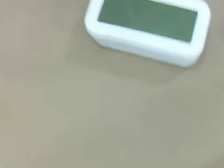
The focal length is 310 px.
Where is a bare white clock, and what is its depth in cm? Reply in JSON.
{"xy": [148, 21], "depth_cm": 33.4}
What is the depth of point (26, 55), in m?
0.395
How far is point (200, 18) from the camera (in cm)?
32.8
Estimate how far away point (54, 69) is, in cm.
38.7
